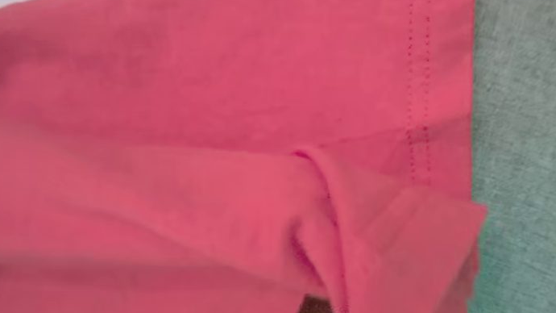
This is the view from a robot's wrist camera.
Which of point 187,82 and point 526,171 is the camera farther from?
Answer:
That's point 187,82.
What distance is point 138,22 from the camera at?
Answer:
About 159mm.
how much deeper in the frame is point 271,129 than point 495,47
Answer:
Depth difference is 33mm.
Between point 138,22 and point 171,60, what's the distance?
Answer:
That's roughly 17mm.
